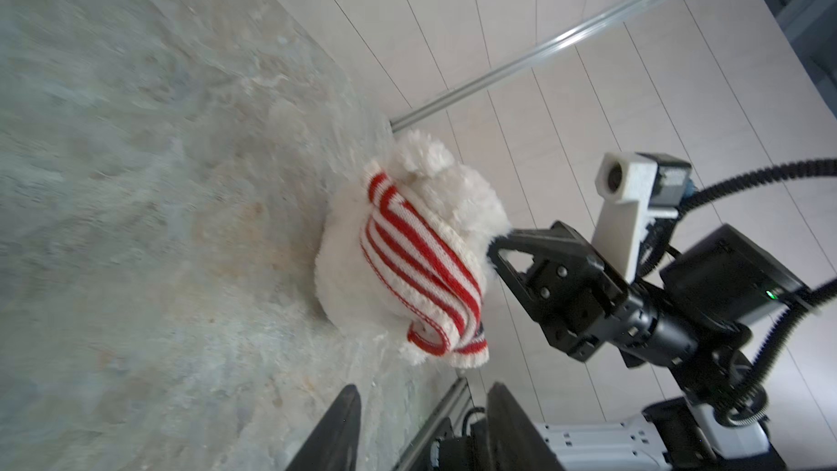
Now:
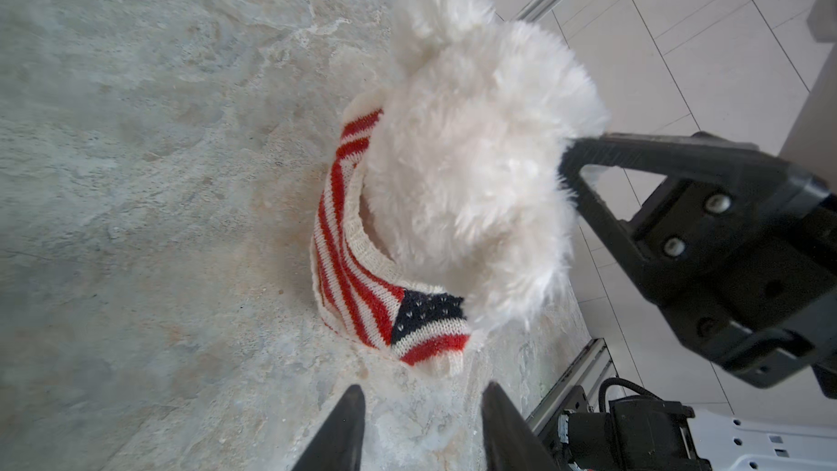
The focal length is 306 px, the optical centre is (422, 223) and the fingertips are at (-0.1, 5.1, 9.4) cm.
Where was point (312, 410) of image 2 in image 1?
[231, 436]
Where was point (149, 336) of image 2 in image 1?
[80, 357]
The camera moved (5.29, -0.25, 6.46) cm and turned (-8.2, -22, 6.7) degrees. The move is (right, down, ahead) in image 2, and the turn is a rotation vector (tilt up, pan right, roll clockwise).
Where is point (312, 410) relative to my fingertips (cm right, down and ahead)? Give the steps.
Same point in image 1: (231, 436)
Lens distortion: small
Without the rotation = (231, 436) rotated by (8.2, 22, -6.7) degrees = (394, 366)
Parallax in x = 394 − 312 = 82 px
Pixels from centre = 394 − 422 = -28 px
Depth = (focal length × move right − pixels from centre × move ahead) ÷ parallax = (306 × 5.29 − (-28) × 6.46) ÷ 82 = (1618.74 − (-180.88)) ÷ 82 = 1799.62 ÷ 82 = 21.9 cm
Right of the camera ≈ -7.9 cm
Down from the camera ≈ 12.4 cm
Offset = (right, down, depth) − fingertips = (-7.9, 12.4, 21.9) − (-0.1, 5.1, 9.4) = (-7.8, 7.3, 12.5) cm
Between the fingers? no
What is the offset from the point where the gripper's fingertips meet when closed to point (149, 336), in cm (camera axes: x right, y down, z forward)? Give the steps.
Same point in image 1: (80, 357)
Lens distortion: small
Without the rotation = (80, 357) rotated by (8.2, 22, -6.7) degrees = (290, 303)
Parallax in x = 290 − 149 = 141 px
Pixels from centre = 290 − 422 = -132 px
Depth = (focal length × move right − pixels from centre × move ahead) ÷ parallax = (306 × 5.29 − (-132) × 6.46) ÷ 141 = (1618.74 − (-852.72)) ÷ 141 = 2471.46 ÷ 141 = 17.5 cm
Right of the camera ≈ -15.6 cm
Down from the camera ≈ 5.9 cm
Offset = (right, down, depth) − fingertips = (-15.6, 5.9, 17.5) − (-0.1, 5.1, 9.4) = (-15.5, 0.8, 8.1) cm
Between the fingers? no
